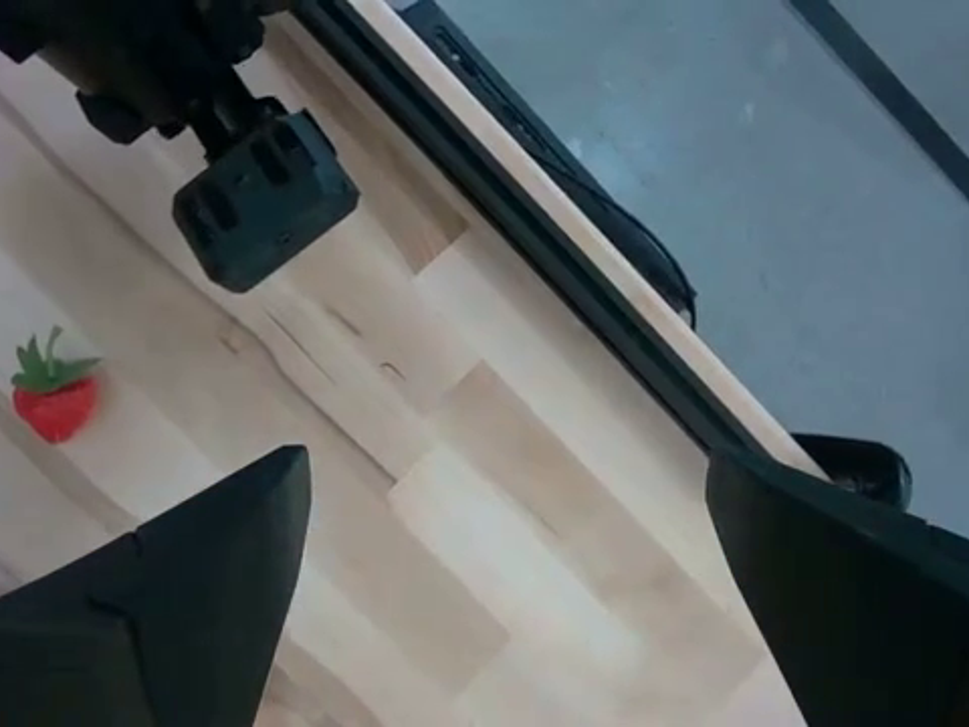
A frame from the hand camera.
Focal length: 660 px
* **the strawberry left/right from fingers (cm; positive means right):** -19.0
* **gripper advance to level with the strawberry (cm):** 16.5
